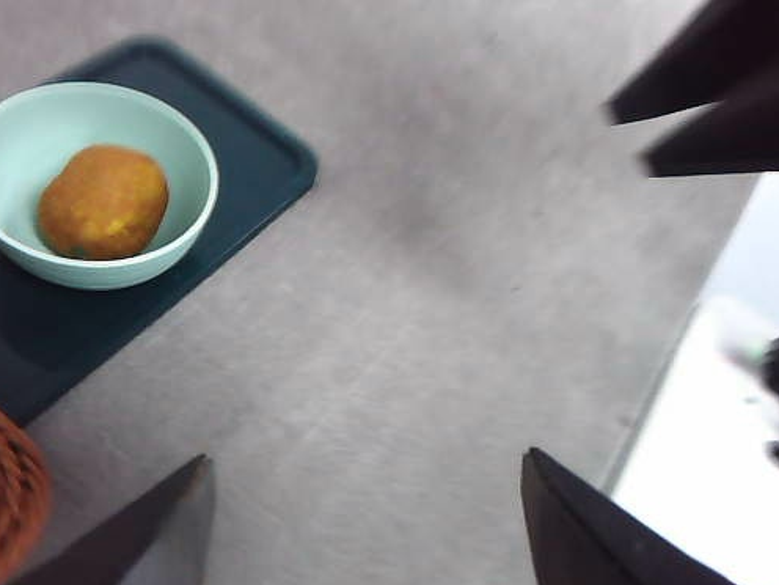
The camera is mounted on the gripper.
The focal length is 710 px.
[INFO] fingertip-to-dark tray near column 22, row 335 lateral offset: Left by 178 mm
[INFO] fingertip approach offset of the dark tray: 229 mm
